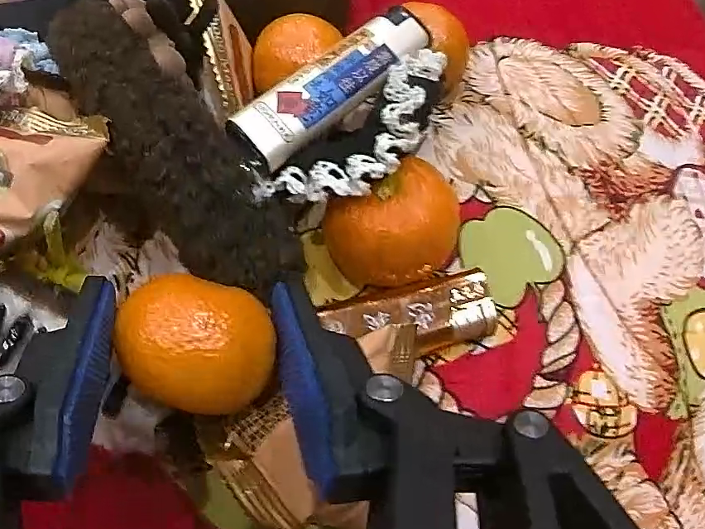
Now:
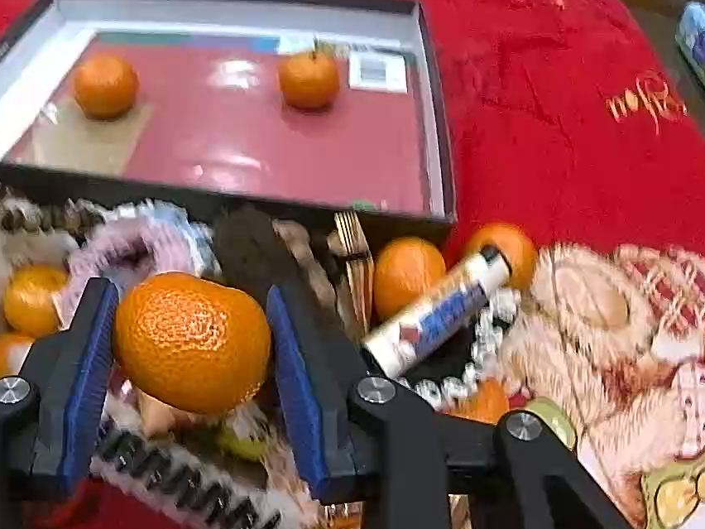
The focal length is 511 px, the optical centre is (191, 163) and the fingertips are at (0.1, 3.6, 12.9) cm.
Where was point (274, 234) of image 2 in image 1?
[108, 10]
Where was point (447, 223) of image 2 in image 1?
out of view
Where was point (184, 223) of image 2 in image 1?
[30, 41]
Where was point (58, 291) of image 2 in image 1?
out of view
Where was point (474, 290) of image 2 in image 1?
[379, 52]
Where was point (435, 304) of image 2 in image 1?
[326, 67]
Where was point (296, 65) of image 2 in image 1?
out of view
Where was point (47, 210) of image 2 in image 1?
out of view
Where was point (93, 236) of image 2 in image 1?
out of view
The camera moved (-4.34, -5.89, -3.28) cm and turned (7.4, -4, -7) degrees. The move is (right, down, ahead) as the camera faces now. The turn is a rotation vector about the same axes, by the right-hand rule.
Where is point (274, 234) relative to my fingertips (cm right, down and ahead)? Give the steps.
Match in image 1: (108, 10)
Lens distortion: small
With the camera's turn undone = (108, 10) rotated by (-7.4, 4, 7) degrees = (161, 74)
Disparity in y = 74 - 234 = -160 px
Pixels from centre = 74 - 163 = -89 px
Depth = (focal length * move down - pixels from centre * move ahead) / disparity = (511 * (-5.89) - (-89) * (-3.28)) / (-160) = (-3009.79 - 291.92) / (-160) = -3301.71 / (-160) = 20.6 cm
Right of the camera = (x - centre x) * depth / focal length = (274 - 191) * 20.6 / 511 = 3.3 cm
Down from the camera = (y - centre y) * depth / focal length = (234 - 163) * 20.6 / 511 = 2.9 cm
Offset = (right, down, depth) - fingertips = (3.3, 2.9, 20.6) - (0.1, 3.6, 12.9) = (3.2, -0.7, 7.7) cm
If I closed now, would that point be between the fingertips? no
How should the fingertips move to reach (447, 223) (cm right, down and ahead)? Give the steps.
Match in image 1: out of view, so can't triangulate
Depth by eye ~ 20.6 cm
Right of the camera ~ 11.4 cm
Down from the camera ~ 2.7 cm
Offset = (right, down, depth) - fingertips = (11.4, 2.7, 20.6) - (0.1, 3.6, 12.9) = (11.3, -0.9, 7.7) cm
If I closed now, would that point be between the fingertips? no
